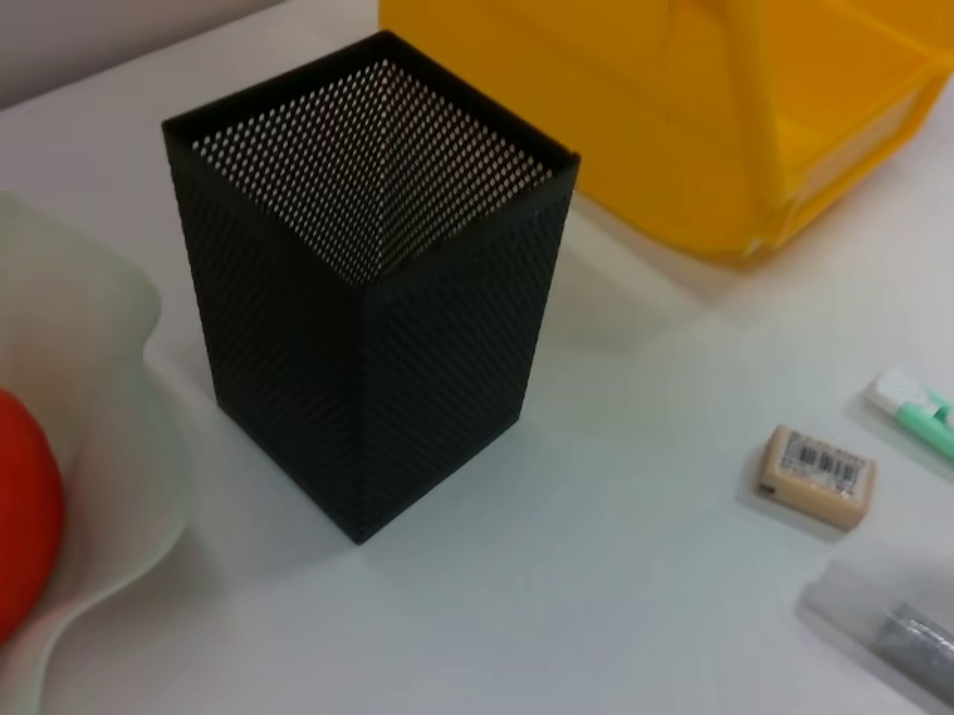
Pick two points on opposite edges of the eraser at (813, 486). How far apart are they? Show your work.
Actual size ~ 2.4 cm
Edges: (803, 512), (830, 445)
Size in the image = sqrt((830 - 803)**2 + (512 - 445)**2) = 72 px
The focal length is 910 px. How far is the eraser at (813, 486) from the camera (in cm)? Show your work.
Depth = focal length * actual size / size in the image = 910 * 2.4 / 72 = 30.3 cm
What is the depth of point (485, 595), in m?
0.263
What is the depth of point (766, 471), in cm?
28.7
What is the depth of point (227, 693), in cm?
23.9
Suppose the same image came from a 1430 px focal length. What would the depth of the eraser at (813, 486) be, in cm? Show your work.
Depth = focal length * actual size / size in the image = 1430 * 2.4 / 72 = 47.7 cm
